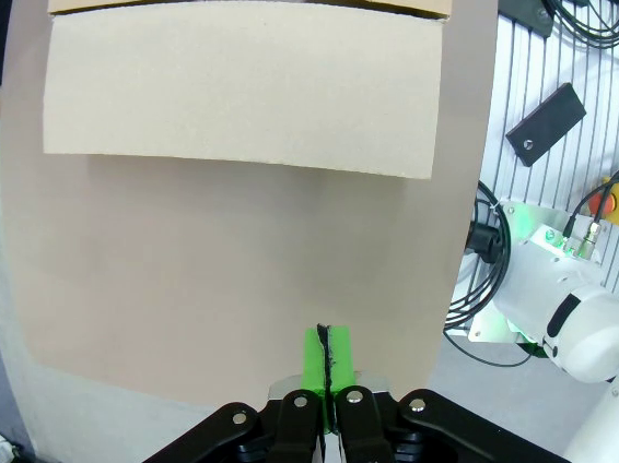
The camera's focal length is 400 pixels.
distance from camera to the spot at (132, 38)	0.263 meters
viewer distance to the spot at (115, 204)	0.386 meters
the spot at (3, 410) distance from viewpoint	1.279 meters
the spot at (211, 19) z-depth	0.262 meters
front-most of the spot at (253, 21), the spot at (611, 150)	The spot at (253, 21)
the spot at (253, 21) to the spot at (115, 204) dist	0.242 meters
